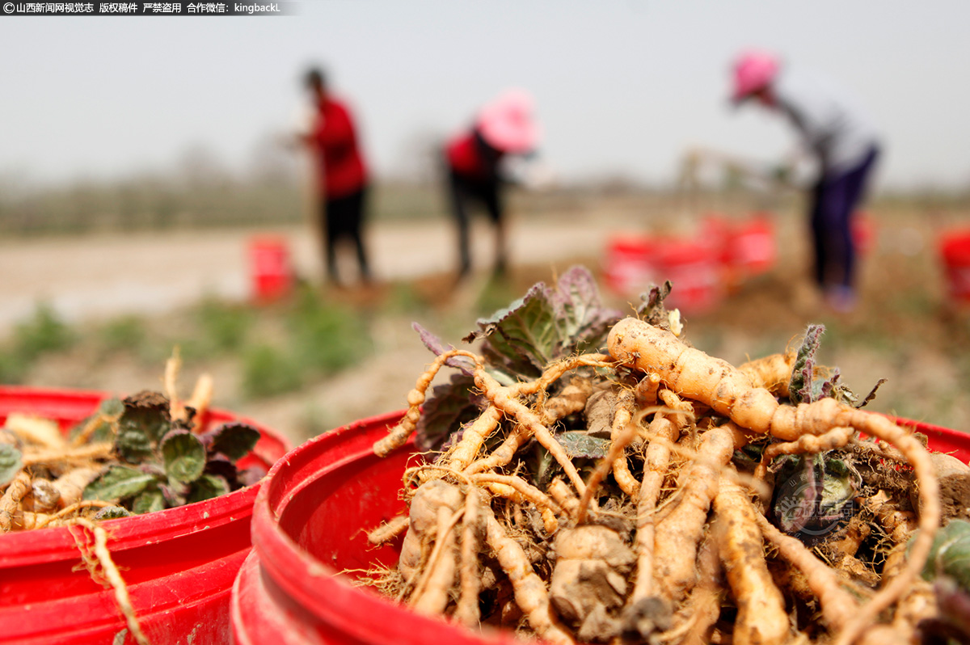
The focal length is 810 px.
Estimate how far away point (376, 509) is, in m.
1.743
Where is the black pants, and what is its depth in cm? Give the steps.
Location: (838, 222)
Opposite edges: (825, 286), (873, 147)
Apparent size = sqrt((873 - 825)^2 + (286 - 147)^2) = 147 px
True size: about 77.0 cm
Depth = focal length * true size / apparent size = 810 * 77.0 / 147 = 424.3 cm
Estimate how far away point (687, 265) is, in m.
4.629
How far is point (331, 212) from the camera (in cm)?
530.3
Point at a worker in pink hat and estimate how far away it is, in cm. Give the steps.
Location: (830, 152)
Opposite edges: (778, 57), (852, 307)
Apparent size = sqrt((852 - 778)^2 + (307 - 57)^2) = 261 px
True size: about 136.4 cm
Depth = focal length * true size / apparent size = 810 * 136.4 / 261 = 423.3 cm
